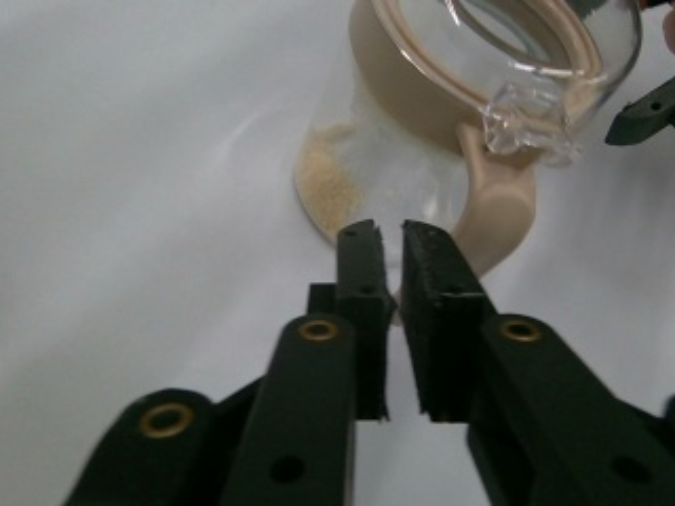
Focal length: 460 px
1. distance camera the spot at 325,388
Use cm. Digits only.
6.0
2. At what distance from the camera does the spot at 612,376 appear? Use cm. Digits only.
20.7
3. What's the distance from my viewpoint to the spot at 58,329? Use cm. Digits only.
14.7
4. depth of the spot at 39,51 relative to the spot at 452,275, how much more
Use cm. Digits only.
10.4
5. depth of the spot at 579,327
Use cm. Digits only.
21.3
